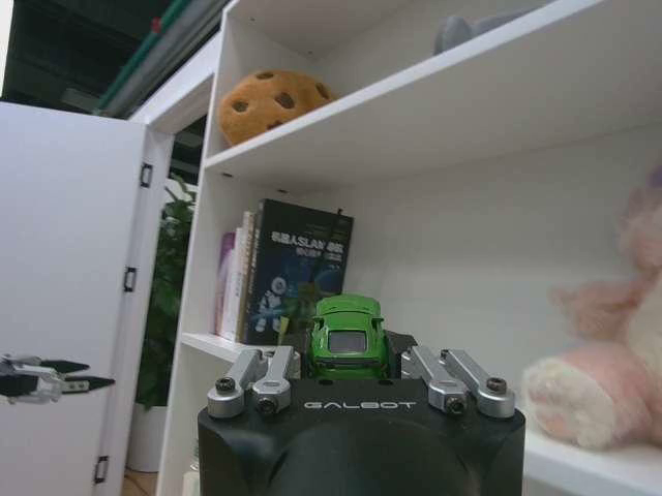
How far back from the lens is the spot at pixel (206, 373), in centimetres? 81.3cm.
Find the depth of the spot at pixel (313, 256). (Unit: centimetres) 75.6cm.
How much distance separates the camera from the spot at pixel (319, 226), in centimetres? 76.1cm.
What is the Euclidean distance between the spot at pixel (177, 399) and the spot at pixel (206, 373), in centimetres? 7.0cm.
From the camera, how far is the spot at pixel (198, 393), in centimetres? 80.3cm.
the depth at the spot at pixel (614, 410), in centimetres? 27.3cm.
Would the spot at pixel (177, 399) be more than 55cm from the camera in this shot? Yes.
